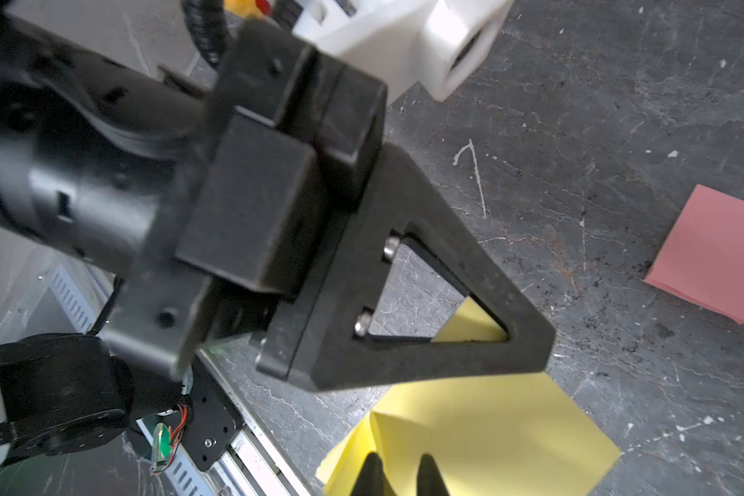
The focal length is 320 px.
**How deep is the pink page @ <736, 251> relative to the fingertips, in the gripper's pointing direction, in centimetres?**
15.4

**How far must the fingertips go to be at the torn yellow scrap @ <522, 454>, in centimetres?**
4.4

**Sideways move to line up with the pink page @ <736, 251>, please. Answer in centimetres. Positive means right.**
+23.6

